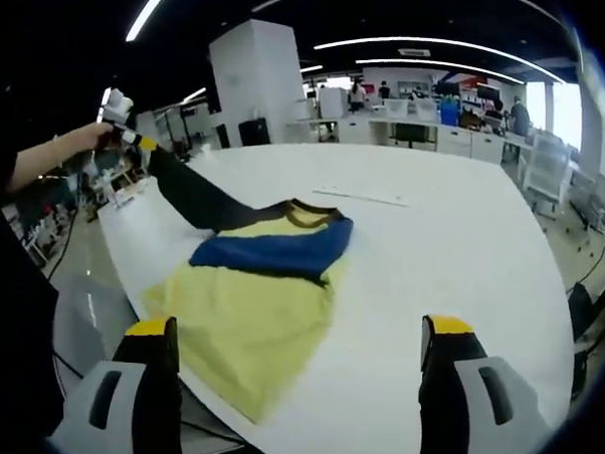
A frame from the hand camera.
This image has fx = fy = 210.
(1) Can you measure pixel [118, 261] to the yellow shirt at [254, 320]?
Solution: ~0.55 m
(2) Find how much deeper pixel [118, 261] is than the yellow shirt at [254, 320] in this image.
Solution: ~0.19 m
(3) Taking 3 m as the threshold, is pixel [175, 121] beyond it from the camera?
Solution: yes
